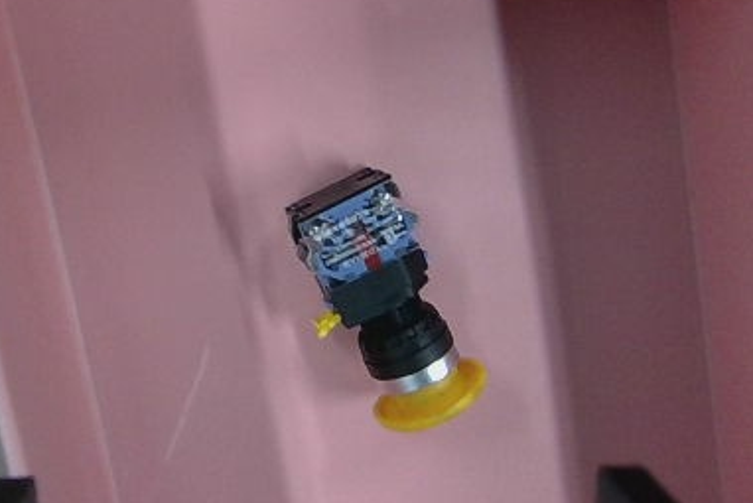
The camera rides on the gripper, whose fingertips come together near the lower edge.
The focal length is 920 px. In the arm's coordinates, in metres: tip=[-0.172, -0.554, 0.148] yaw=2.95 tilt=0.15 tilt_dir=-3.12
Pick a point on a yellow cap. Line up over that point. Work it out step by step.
Yellow cap: at (416, 411)
Spot straight below the gripper: (221, 309)
Error right in the picture ~ 0.058 m
Error up in the picture ~ -0.030 m
Picture right, in the arm's axes = (cos(yaw), sin(yaw)) = (cos(2.95), sin(2.95)) = (-0.982, 0.190)
Picture up, in the arm's axes = (-sin(yaw), cos(yaw)) = (-0.190, -0.982)
Move = error right * picture right + error up * picture up = 0.058 * (-0.982, 0.190) + (-0.030) * (-0.190, -0.982) = (-0.051, 0.040) m
Goal = tip + move = (-0.172, -0.554) + (-0.051, 0.040) = (-0.223, -0.514) m
Length of the move = sqrt((-0.051)**2 + 0.040**2) = 0.065 m
Already lined up (within 0.02 m)? 0.065 >= 0.02, so no
